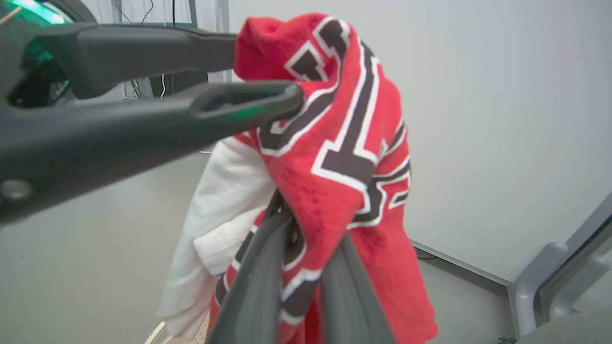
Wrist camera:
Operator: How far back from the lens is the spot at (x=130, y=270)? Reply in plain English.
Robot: It's roughly 60 centimetres from the lens.
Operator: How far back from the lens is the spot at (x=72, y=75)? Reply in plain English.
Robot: It's roughly 7 centimetres from the lens.
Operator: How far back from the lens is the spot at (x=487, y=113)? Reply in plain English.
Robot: It's roughly 47 centimetres from the lens.
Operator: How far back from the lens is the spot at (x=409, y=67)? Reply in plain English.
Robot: It's roughly 50 centimetres from the lens.
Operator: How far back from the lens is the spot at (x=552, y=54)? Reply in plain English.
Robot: It's roughly 38 centimetres from the lens.
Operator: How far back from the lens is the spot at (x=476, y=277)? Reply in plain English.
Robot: It's roughly 68 centimetres from the lens.
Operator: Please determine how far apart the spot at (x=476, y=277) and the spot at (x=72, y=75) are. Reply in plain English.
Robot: The distance is about 92 centimetres.
